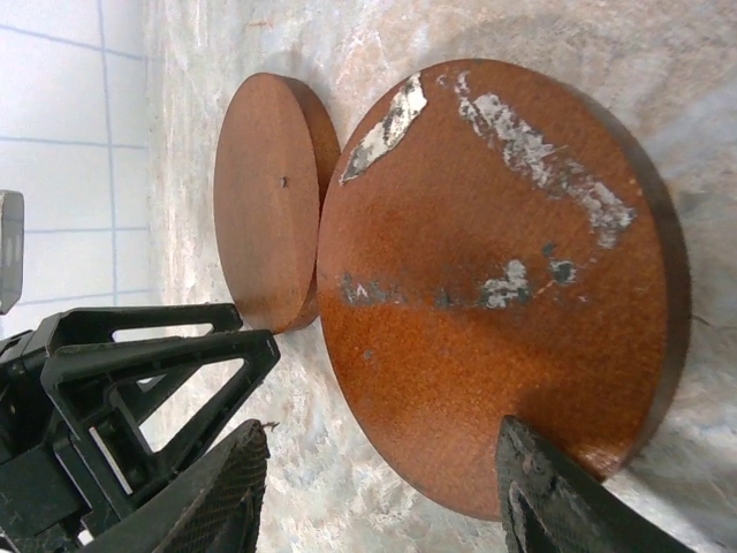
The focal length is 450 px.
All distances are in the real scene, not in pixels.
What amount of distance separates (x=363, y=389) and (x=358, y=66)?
0.343 feet

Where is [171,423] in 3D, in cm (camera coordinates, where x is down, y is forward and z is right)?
(13.7, 42.1, -19.0)

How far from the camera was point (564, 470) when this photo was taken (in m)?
0.070

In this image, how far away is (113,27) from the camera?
16.47 inches

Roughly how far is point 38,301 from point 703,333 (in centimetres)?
53.3

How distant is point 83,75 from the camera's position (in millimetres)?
415

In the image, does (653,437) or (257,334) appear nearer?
(653,437)

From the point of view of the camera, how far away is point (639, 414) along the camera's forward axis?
0.075m

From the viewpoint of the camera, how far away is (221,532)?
0.080 meters

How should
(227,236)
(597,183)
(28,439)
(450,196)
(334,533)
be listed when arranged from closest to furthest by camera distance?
(597,183), (450,196), (28,439), (334,533), (227,236)

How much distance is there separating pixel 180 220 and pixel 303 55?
0.669 feet

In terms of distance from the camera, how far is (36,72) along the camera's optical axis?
15.54 inches

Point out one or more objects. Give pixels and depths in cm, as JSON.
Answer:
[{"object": "scuffed coaster", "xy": [495, 288], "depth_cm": 9.6}]

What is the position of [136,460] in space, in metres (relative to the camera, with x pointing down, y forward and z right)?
(0.064, 0.157, -0.083)

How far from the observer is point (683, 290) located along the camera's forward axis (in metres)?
0.075

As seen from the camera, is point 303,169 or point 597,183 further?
point 303,169

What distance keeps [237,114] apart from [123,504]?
158mm

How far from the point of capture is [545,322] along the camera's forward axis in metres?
0.087
